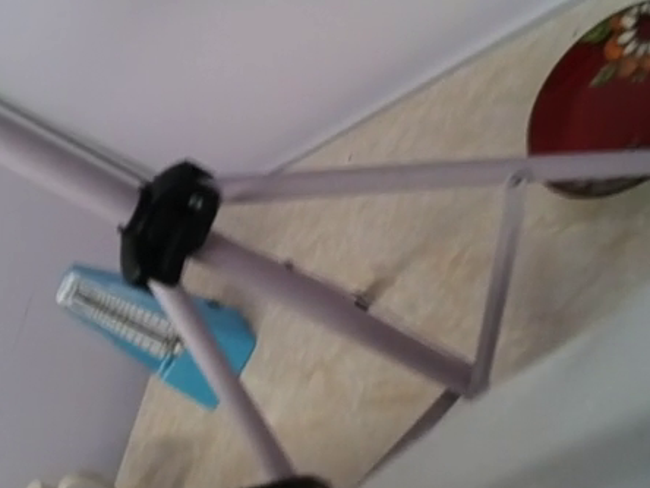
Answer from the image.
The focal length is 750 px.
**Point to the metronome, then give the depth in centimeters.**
(160, 333), 75.5 centimetres

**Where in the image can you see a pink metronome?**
I don't see any pink metronome in this image.

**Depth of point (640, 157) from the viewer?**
About 37.1 centimetres.

